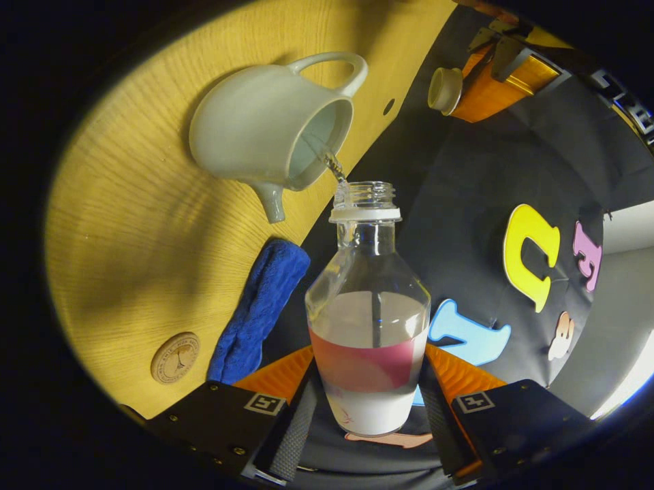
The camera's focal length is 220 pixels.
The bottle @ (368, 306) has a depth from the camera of 8.3 cm.
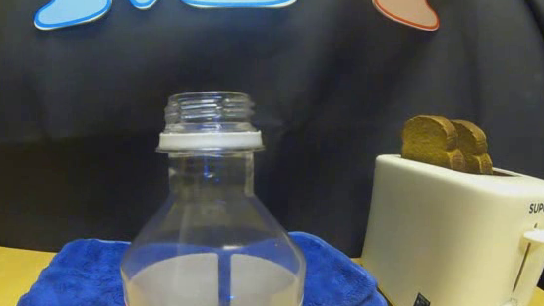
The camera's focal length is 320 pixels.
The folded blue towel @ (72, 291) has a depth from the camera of 17.7 cm.
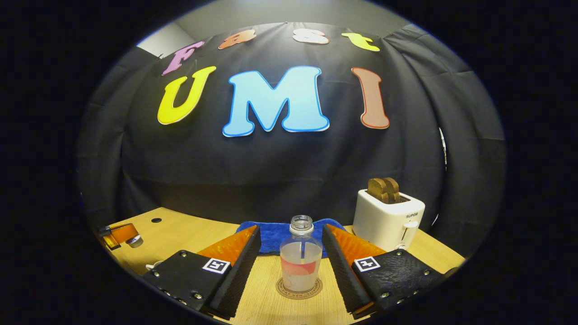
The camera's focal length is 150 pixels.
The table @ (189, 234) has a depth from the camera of 30.5 cm.
